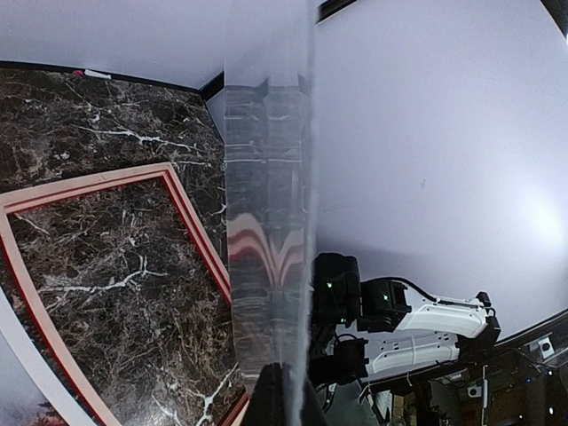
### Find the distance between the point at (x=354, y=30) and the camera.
roughly 658 mm

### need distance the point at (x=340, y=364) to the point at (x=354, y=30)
roughly 783 mm

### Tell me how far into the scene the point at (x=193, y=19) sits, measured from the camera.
roughly 506 mm

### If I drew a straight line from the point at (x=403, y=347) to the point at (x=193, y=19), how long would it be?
roughly 775 mm

